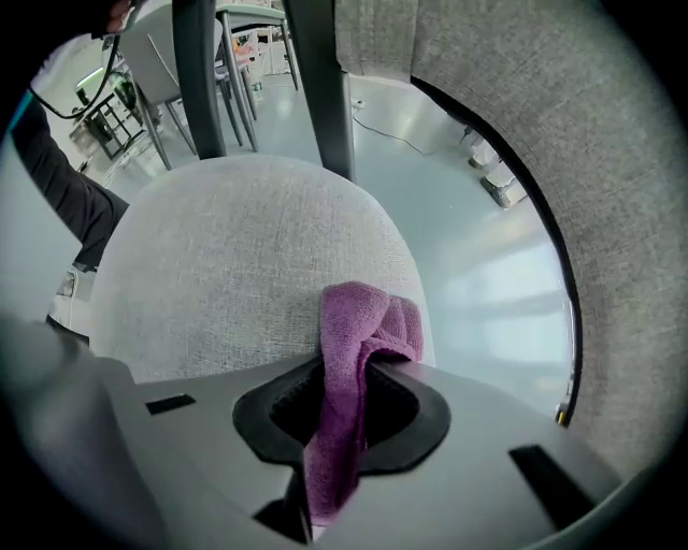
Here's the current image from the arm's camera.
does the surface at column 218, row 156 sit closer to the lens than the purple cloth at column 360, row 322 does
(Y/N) N
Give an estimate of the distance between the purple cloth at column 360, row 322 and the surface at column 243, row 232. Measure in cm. approx 10.9 centimeters
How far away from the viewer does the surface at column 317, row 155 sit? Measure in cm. 73.6 centimeters from the camera.
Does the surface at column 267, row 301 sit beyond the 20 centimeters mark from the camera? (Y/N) N
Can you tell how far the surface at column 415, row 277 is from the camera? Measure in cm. About 14.0 centimeters from the camera.
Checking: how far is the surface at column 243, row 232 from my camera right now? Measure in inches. About 4.3 inches.
